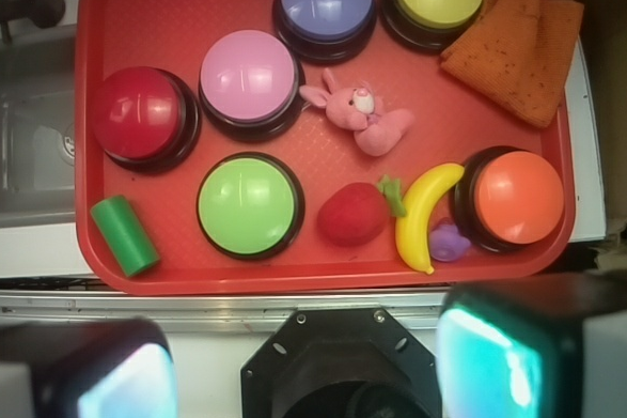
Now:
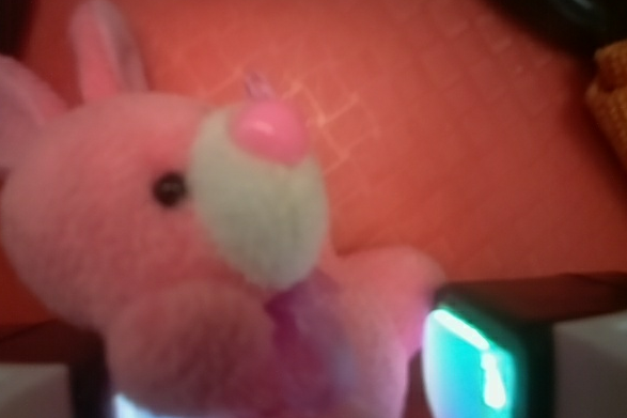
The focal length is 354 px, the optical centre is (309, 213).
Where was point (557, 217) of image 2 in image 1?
[443, 99]
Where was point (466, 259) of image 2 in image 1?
[419, 115]
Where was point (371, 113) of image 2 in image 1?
[386, 86]
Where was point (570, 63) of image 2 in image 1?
[437, 57]
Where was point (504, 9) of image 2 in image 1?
[414, 50]
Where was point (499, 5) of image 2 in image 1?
[412, 49]
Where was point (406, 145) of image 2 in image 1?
[396, 91]
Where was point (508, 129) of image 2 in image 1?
[422, 80]
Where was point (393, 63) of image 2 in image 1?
[388, 73]
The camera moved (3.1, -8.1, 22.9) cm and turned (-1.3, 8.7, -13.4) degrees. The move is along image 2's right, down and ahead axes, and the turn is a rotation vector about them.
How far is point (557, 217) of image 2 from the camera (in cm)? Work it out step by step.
In image 1: (443, 99)
Lens distortion: too large to triangulate
Depth ≈ 7.9 cm
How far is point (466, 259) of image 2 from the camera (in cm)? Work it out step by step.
In image 1: (419, 115)
Lens distortion: small
With the camera's turn undone = (419, 115) rotated by (1.3, -8.7, 13.4) degrees = (383, 132)
Disparity in y = 132 - 259 = -127 px
Pixels from centre = 132 - 213 = -81 px
Depth = (focal length · move down - pixels from centre · move ahead) / disparity = (354 · (-8.1) - (-81) · 22.9) / (-127) = (-2867.4 - (-1854.9)) / (-127) = -1012.5 / (-127) = 8.0 cm
